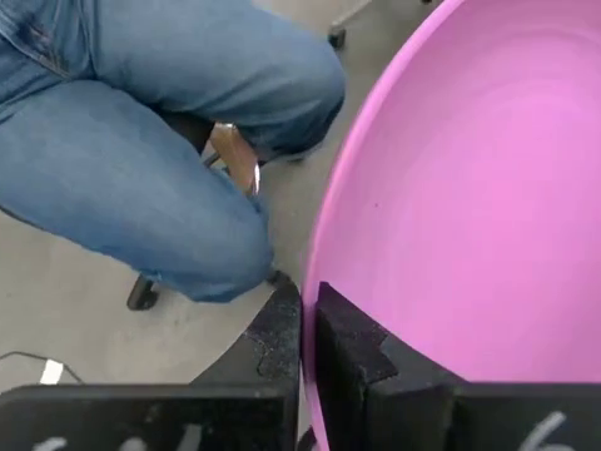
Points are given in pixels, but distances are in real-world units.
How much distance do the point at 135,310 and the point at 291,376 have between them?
113.3 centimetres

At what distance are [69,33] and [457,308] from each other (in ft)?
1.760

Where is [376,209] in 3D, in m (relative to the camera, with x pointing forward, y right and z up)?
(0.116, 0.021, 0.004)

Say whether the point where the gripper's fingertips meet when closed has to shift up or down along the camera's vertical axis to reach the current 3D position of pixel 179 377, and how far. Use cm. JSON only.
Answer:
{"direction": "down", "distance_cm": 39.3}

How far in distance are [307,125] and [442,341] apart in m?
0.498

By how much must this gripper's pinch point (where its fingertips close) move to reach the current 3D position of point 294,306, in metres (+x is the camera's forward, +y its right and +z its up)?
(-0.021, -0.003, 0.002)

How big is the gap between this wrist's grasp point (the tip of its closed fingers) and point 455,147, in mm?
65

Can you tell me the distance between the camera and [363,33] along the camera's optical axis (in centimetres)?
126.4

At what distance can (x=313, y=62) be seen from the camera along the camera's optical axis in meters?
0.532

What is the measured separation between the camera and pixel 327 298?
94mm

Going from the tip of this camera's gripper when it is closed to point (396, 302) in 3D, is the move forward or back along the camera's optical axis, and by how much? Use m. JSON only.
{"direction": "forward", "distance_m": 0.020}

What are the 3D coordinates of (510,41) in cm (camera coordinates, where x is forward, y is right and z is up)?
(12.0, 6.0, 5.2)

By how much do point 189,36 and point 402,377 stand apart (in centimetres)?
52.8

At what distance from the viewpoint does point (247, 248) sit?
51.6 centimetres

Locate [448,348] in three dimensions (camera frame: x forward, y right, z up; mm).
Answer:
(143, 51, -42)

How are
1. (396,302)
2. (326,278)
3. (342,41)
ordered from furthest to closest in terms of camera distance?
(342,41) > (396,302) > (326,278)

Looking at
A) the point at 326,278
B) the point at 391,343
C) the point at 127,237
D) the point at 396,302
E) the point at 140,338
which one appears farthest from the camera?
the point at 140,338

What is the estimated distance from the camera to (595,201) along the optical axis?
0.480 feet

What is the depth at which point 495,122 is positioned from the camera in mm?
130

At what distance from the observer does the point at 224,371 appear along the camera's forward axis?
0.060 m

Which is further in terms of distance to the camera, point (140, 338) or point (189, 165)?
point (140, 338)

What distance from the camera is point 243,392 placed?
0.111ft

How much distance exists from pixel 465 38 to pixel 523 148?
4.5cm

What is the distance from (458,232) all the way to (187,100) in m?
0.486

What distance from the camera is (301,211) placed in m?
1.182

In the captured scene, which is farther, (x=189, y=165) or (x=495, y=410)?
(x=189, y=165)
